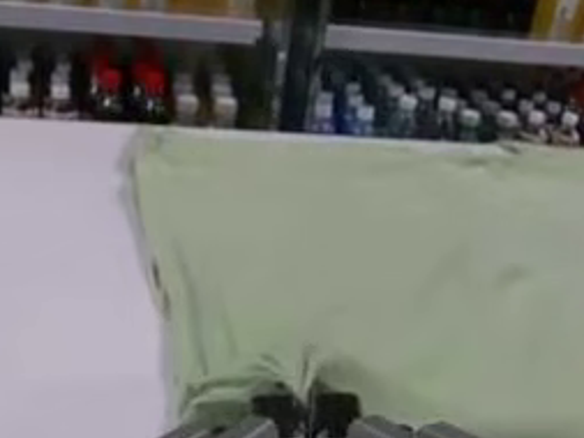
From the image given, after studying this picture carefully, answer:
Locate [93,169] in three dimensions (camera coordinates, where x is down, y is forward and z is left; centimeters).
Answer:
(-3.5, 53.1, 14.0)

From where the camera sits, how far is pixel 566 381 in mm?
397

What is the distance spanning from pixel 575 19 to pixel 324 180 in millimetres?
1079

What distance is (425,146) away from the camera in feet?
2.183

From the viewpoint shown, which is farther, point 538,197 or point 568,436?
point 538,197

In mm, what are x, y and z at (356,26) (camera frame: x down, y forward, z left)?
(-333, 1324, -110)

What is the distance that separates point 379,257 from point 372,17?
3.160ft

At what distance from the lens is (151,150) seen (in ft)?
1.838

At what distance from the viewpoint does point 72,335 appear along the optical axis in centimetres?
37.1

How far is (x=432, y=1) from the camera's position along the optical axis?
139.1 centimetres

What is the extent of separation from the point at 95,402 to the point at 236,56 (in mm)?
1238

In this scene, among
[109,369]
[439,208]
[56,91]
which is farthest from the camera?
[56,91]

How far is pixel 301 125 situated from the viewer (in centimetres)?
131.3

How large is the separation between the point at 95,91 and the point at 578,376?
3.517 feet

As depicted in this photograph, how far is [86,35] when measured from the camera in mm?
1435

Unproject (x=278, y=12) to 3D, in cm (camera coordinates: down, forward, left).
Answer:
(-33.6, 124.2, 2.4)

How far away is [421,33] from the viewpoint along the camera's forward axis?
1.362 meters

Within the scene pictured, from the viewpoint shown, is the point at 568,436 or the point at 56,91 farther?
the point at 56,91

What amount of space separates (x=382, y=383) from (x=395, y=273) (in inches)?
4.38

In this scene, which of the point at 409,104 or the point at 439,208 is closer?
the point at 439,208

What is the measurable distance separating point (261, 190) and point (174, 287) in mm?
150

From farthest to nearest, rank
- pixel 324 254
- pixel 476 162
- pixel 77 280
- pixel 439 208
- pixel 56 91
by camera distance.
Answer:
pixel 56 91
pixel 476 162
pixel 439 208
pixel 324 254
pixel 77 280

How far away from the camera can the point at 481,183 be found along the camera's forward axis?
61.6cm
